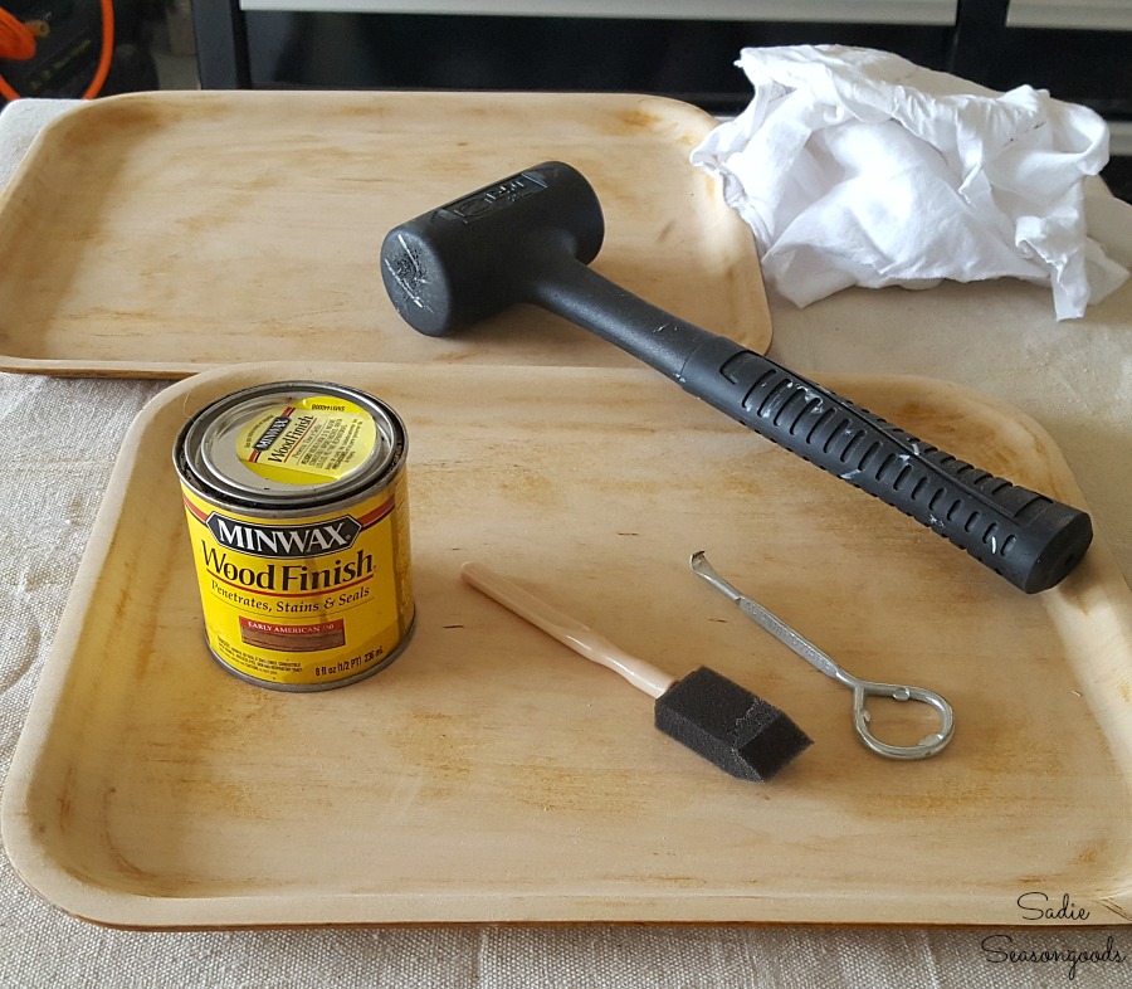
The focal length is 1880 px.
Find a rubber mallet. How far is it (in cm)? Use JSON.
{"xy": [713, 369], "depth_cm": 71.3}
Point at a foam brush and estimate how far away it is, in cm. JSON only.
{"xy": [676, 701], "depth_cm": 59.9}
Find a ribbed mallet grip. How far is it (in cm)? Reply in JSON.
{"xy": [893, 466], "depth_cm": 66.5}
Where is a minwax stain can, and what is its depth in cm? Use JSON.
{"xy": [299, 532], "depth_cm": 57.0}
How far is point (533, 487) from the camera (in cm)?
70.3
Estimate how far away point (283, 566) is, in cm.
57.8
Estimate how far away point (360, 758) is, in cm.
59.5
